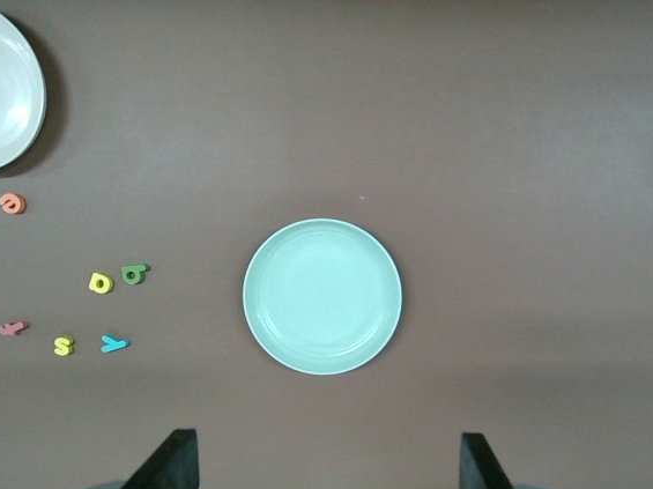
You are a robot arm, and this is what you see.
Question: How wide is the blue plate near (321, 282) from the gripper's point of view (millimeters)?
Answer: 199mm

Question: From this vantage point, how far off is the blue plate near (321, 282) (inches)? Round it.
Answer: 23in

